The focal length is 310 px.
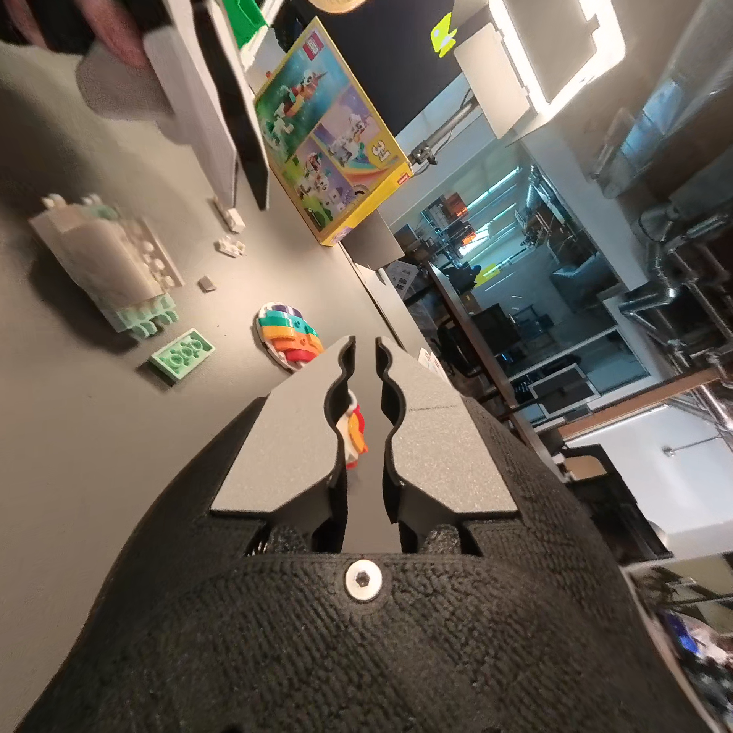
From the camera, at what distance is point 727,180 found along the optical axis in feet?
7.94

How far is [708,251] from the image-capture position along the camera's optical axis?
10.848ft

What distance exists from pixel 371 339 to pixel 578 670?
34.8 cm

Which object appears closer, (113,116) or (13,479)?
(13,479)

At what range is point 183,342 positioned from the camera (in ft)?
0.53

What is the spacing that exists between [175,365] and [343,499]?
0.12m

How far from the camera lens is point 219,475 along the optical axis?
0.237ft

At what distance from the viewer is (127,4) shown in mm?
122

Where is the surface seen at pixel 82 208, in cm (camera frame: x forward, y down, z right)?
(11.9, -6.1, -11.0)

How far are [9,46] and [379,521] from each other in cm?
35.6

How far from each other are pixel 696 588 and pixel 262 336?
7.26 meters

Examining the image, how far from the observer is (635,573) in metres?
4.14

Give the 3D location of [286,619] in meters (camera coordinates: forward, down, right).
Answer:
(0.046, 0.038, -0.012)

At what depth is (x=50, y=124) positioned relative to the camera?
0.545ft

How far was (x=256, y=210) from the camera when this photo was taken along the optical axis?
0.31m

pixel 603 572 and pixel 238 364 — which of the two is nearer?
pixel 603 572

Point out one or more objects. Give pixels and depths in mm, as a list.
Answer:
- lego box (329, 139): 369 mm
- rainbow lego disc (287, 337): 221 mm
- mint green plate (183, 355): 154 mm

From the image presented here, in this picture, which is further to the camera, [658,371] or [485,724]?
[658,371]
